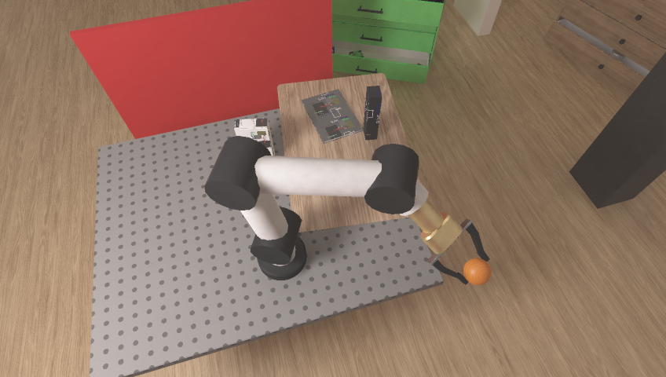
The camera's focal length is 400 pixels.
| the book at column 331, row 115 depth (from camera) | 4.5 ft |
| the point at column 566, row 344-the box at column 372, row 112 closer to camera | the box at column 372, row 112 |
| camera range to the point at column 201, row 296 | 3.4 ft |
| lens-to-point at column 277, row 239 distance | 3.0 ft |
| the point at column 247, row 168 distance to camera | 2.4 ft |
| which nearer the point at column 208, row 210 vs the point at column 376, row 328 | the point at column 208, row 210 |
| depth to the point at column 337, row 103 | 4.6 ft |
